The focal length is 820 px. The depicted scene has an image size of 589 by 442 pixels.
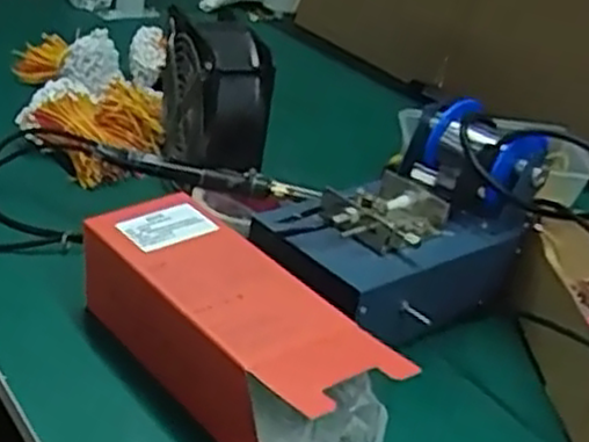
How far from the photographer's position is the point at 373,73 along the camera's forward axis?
1140 millimetres

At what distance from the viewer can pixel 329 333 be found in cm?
47.1

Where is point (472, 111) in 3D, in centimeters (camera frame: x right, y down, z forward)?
(13.3, -8.1, 65.9)

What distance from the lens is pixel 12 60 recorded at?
96.3 cm

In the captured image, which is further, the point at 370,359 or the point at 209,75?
the point at 209,75

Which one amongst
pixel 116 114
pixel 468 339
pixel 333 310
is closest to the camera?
pixel 333 310

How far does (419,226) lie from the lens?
2.023ft

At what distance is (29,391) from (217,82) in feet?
0.991

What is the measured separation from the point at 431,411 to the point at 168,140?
15.11 inches

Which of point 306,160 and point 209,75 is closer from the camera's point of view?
point 209,75

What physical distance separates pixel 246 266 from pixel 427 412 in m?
0.154

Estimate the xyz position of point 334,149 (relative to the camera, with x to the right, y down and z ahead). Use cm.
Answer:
(4.8, -8.9, 105.9)

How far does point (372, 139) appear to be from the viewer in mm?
1037

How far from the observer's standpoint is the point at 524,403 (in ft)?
1.872

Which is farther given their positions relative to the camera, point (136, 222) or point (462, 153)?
point (462, 153)

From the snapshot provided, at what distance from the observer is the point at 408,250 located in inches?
23.03

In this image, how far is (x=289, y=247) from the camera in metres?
0.575

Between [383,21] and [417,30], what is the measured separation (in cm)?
6.7

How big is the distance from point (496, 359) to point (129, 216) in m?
0.283

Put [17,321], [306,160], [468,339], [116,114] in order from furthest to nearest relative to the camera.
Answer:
[306,160] → [116,114] → [468,339] → [17,321]

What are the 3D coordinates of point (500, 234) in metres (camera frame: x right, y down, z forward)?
(0.147, 0.011, 0.621)

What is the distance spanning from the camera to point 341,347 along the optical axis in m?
0.458

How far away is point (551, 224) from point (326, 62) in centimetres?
56.0
